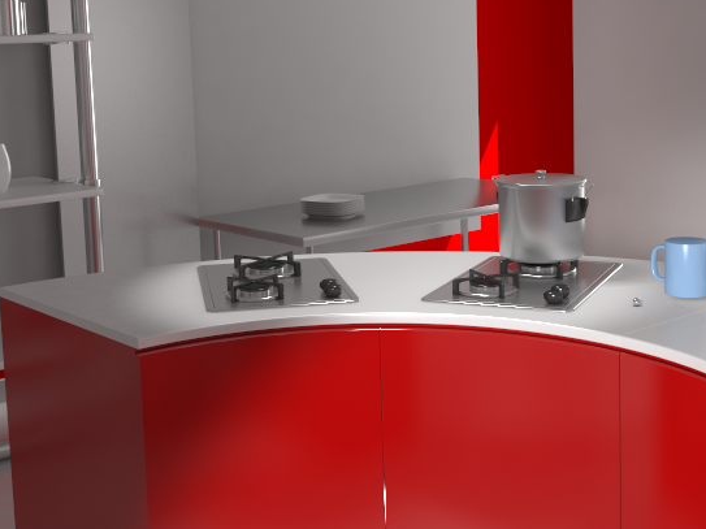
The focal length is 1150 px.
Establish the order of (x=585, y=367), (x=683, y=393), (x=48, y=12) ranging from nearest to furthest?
(x=683, y=393) < (x=585, y=367) < (x=48, y=12)

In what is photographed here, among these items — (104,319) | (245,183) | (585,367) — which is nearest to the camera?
(585,367)

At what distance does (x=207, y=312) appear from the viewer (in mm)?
2225

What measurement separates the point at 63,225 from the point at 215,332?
90.5 inches

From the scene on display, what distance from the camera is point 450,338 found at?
2.16m

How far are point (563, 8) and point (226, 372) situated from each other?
4.83 meters

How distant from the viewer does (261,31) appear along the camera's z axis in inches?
189

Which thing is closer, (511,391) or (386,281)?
(511,391)

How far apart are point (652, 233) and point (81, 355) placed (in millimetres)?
4668

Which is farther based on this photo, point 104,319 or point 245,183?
point 245,183

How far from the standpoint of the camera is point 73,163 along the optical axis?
4253mm

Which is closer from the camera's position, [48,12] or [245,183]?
[48,12]

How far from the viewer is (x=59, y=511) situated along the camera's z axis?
242 cm

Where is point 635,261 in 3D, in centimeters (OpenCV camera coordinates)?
(62, -1, 257)

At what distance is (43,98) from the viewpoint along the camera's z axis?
421 centimetres

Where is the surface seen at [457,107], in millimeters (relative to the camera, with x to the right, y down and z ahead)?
(508, -768, 5601)

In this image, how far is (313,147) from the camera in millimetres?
5061

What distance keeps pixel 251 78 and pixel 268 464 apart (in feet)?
9.32

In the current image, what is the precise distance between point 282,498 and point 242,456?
0.39ft

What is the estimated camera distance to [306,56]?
4.97 meters

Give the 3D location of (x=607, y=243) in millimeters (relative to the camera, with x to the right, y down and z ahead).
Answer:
(1448, -122, 6604)

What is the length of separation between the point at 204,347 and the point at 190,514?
0.31m

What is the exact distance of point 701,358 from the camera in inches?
72.3
